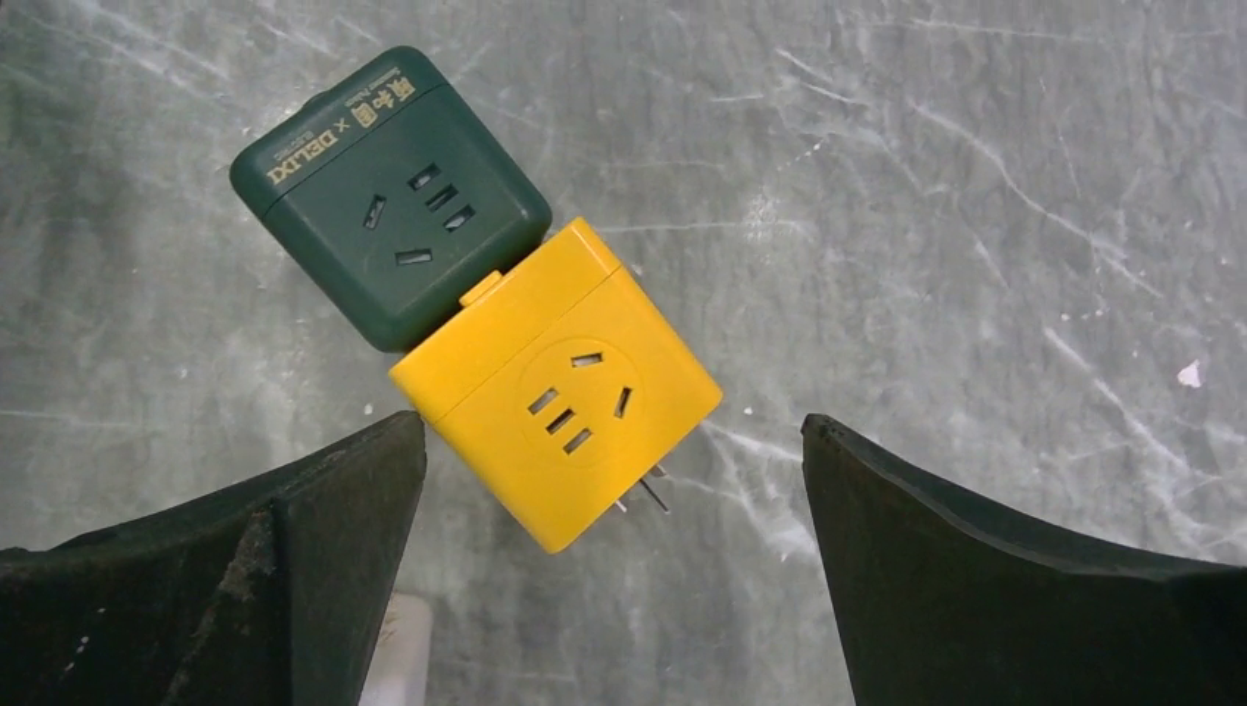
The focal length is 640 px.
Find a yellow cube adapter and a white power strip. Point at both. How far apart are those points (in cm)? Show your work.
Yellow cube adapter: pixel (561, 386), depth ≈ 15.0 cm
White power strip: pixel (405, 675), depth ≈ 15.5 cm
Gap across the image ≈ 8.1 cm
Depth gap = 15.5 - 15.0 = 0.5 cm
Distance = sqrt(gap across the image^2 + depth gap^2) = sqrt(8.1^2 + 0.5^2) = 8.1 cm
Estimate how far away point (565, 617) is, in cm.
20.7
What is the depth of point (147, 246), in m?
0.195
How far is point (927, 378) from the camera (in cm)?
23.7
